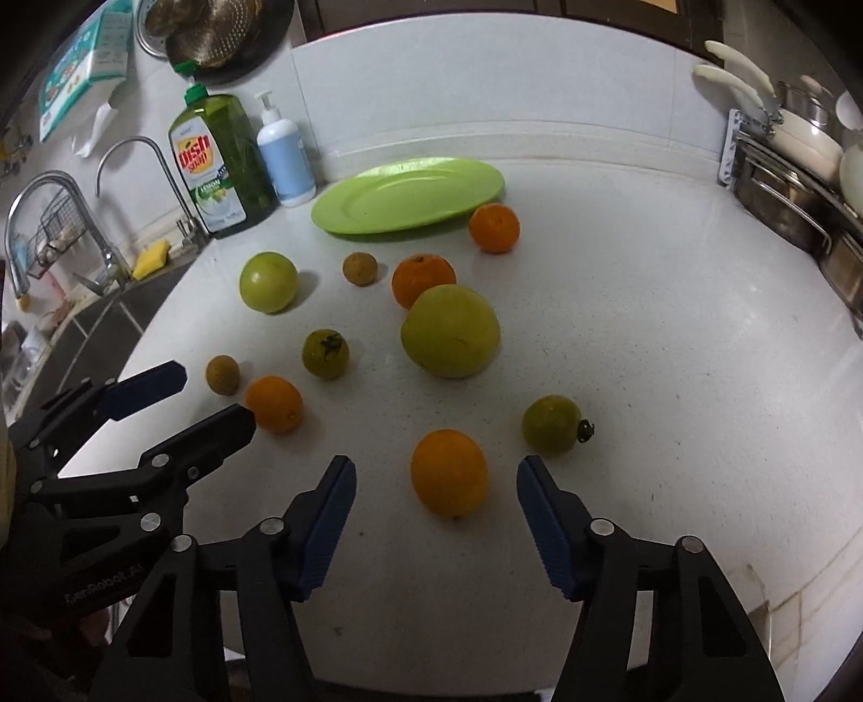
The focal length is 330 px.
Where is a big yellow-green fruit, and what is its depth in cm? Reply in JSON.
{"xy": [451, 330], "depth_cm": 15.6}
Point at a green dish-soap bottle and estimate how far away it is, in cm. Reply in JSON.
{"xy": [214, 147], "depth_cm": 28.6}
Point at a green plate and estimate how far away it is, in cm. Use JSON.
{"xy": [411, 193], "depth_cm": 35.4}
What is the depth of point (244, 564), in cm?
5.6
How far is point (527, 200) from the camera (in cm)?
32.1
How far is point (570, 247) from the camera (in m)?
0.26
